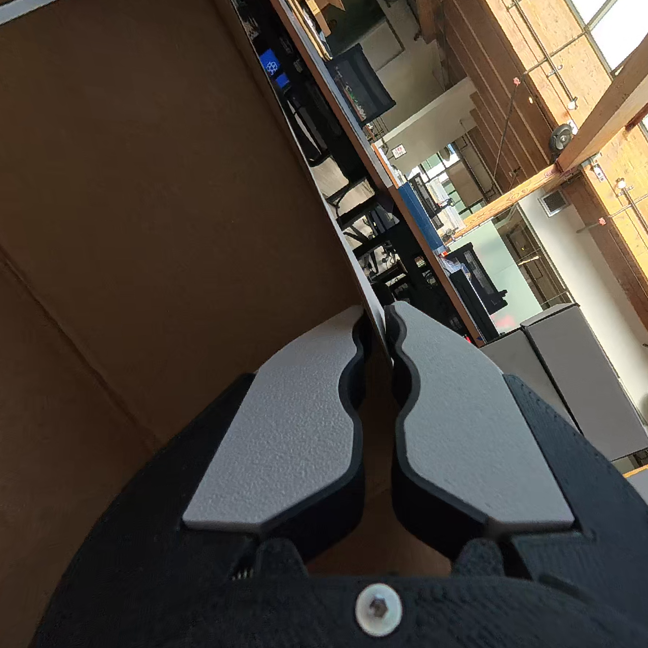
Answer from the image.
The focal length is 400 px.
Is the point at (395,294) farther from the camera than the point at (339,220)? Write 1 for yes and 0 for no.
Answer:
1
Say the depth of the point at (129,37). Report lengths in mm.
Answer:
roughly 134 mm
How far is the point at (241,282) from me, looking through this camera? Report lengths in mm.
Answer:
roughly 149 mm
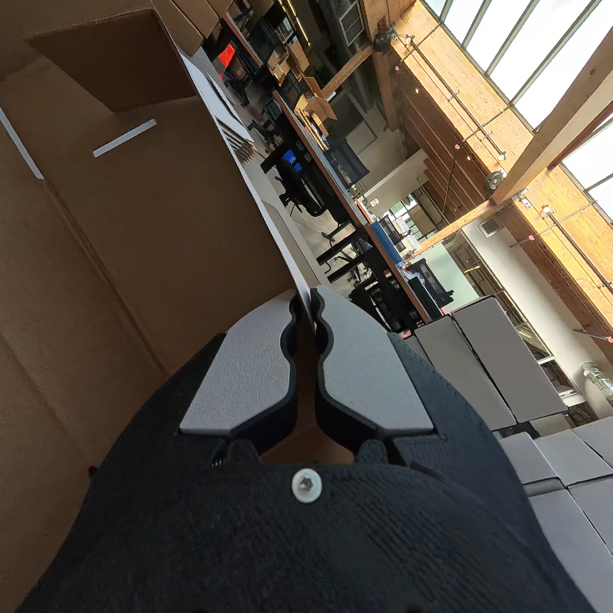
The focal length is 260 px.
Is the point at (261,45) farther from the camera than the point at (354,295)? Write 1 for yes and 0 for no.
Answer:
1
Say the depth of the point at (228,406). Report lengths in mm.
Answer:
roughly 69 mm
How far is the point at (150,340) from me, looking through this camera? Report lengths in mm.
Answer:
roughly 155 mm
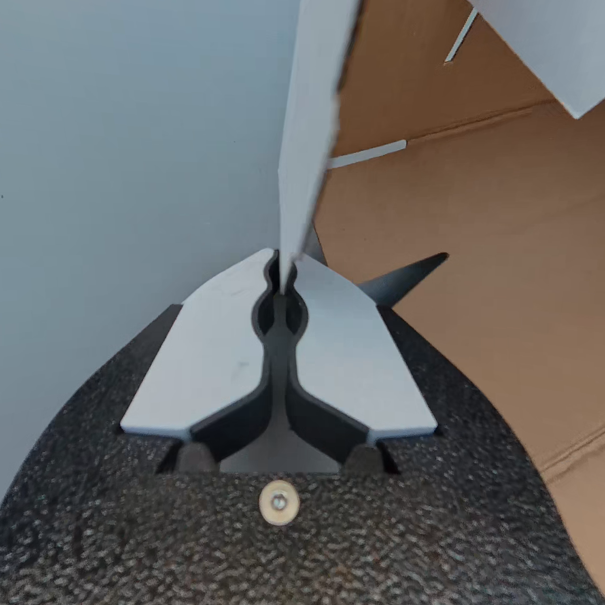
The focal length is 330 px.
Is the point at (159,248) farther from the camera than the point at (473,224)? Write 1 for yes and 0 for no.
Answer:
0
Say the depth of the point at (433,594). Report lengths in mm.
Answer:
roughly 45 mm
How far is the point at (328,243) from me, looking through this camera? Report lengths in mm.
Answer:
roughly 149 mm
